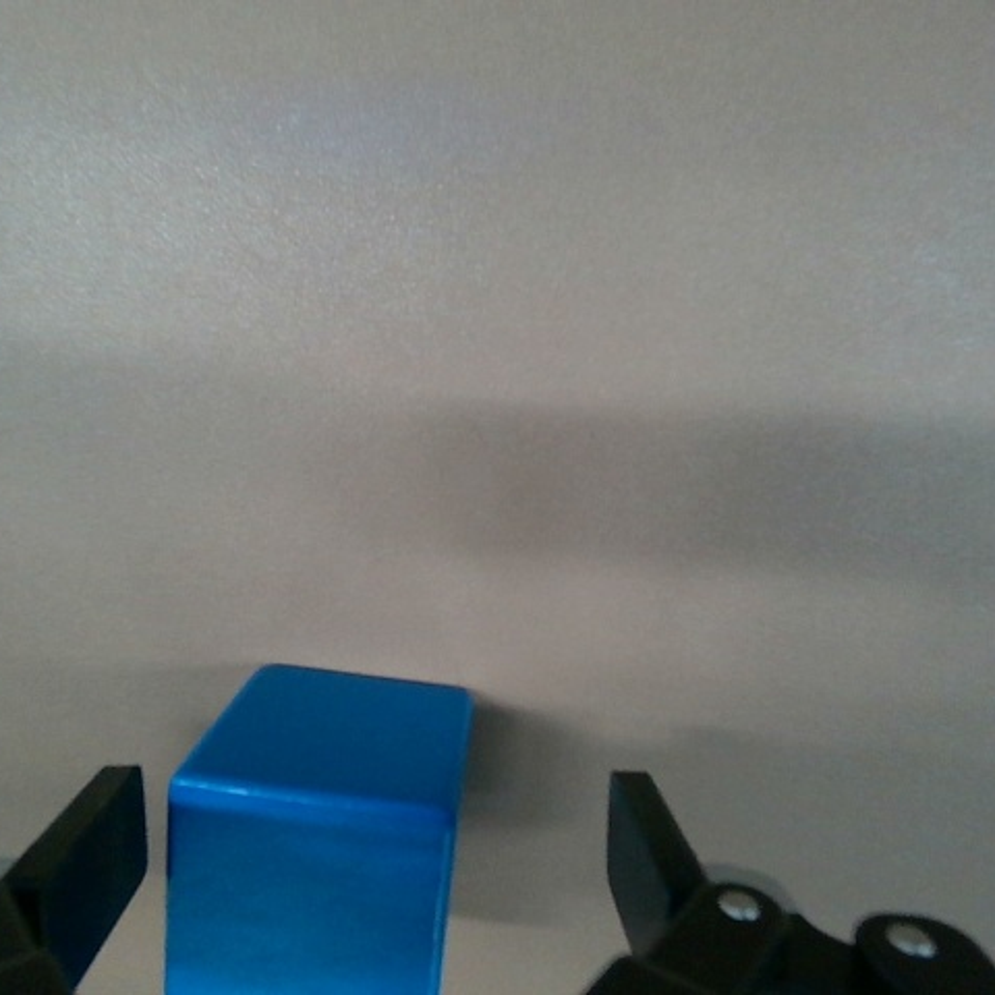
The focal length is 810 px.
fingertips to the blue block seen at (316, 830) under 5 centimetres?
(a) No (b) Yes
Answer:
b
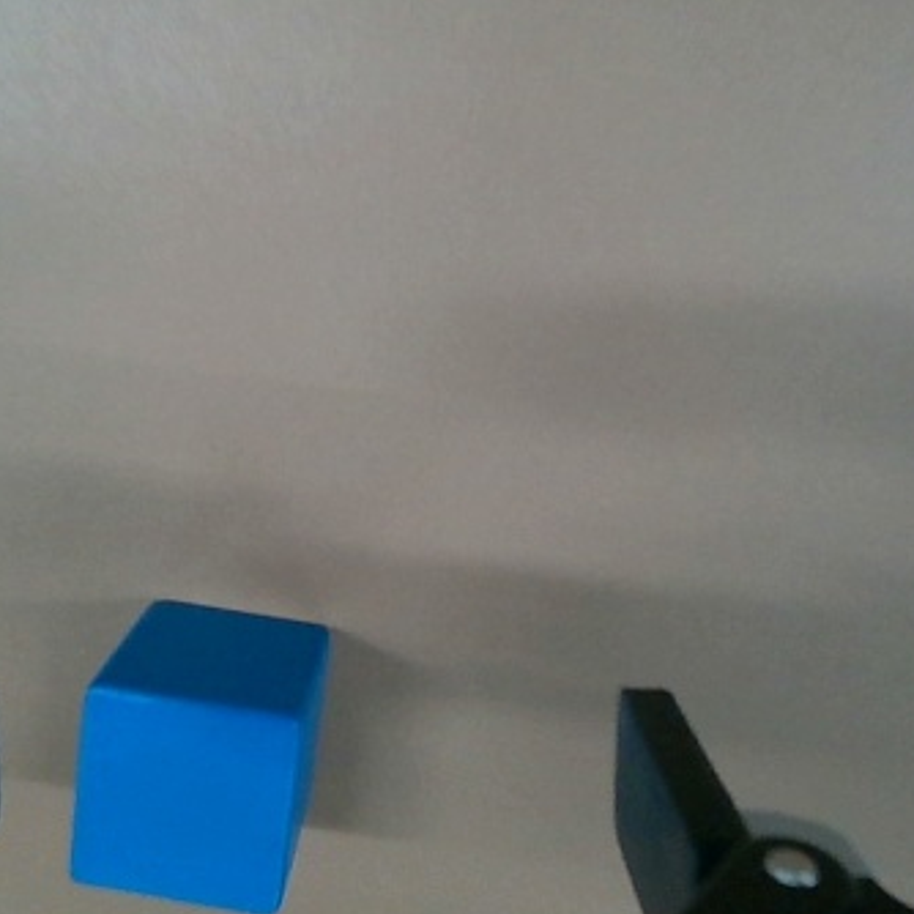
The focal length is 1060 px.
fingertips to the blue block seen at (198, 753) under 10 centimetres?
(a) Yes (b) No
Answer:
a
